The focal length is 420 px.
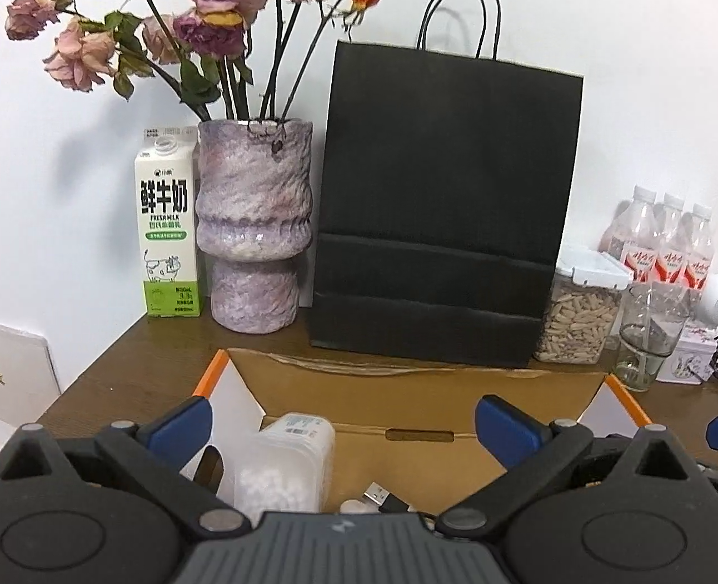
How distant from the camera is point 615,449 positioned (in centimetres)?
8.2

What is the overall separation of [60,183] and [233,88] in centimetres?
40.6

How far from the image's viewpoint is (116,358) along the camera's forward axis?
1.297 ft

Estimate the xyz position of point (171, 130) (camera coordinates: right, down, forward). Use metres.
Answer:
(-0.223, -0.195, 0.435)

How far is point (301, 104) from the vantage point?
47.5 cm

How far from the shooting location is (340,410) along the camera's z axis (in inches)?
13.00

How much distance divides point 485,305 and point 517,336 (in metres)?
0.054

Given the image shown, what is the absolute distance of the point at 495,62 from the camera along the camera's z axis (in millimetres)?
348

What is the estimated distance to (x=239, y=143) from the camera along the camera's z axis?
1.243 ft

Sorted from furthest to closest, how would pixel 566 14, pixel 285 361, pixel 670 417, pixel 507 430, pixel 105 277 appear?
pixel 105 277
pixel 566 14
pixel 670 417
pixel 285 361
pixel 507 430

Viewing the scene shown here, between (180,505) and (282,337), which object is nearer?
(180,505)

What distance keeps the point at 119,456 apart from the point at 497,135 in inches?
15.73

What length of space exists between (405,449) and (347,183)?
0.836ft

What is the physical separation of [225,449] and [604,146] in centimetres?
55.3

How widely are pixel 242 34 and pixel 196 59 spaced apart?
0.129 metres

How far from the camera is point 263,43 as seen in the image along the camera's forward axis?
443 millimetres

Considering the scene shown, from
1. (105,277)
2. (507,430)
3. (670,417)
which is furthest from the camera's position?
(105,277)

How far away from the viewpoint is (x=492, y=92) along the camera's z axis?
0.358 m

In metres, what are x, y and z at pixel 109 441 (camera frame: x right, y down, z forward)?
(-0.057, 0.034, 0.078)

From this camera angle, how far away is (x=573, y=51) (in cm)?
41.6

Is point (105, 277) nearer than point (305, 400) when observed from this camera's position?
No

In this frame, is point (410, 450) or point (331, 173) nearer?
point (410, 450)

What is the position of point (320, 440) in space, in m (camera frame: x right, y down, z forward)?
(-0.022, 0.087, 0.232)
